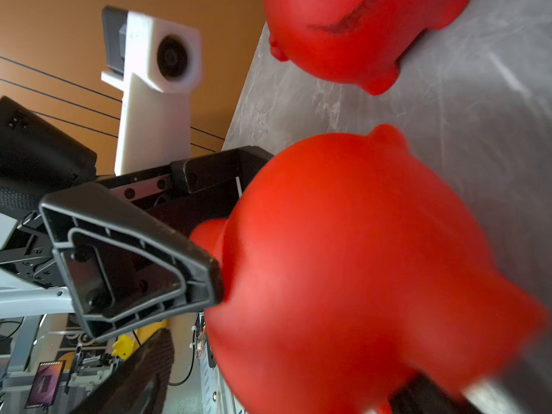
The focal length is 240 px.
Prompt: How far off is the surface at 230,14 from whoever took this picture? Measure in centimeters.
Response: The camera is 46.3 cm from the surface at 230,14.

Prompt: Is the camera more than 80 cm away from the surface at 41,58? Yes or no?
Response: No

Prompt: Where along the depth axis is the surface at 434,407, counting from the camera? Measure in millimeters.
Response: 65 mm.

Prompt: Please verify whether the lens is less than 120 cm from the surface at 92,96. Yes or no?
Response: Yes

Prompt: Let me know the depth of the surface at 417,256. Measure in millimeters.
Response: About 70 mm from the camera.

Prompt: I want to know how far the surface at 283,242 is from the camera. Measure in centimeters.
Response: 7.7 cm or so.

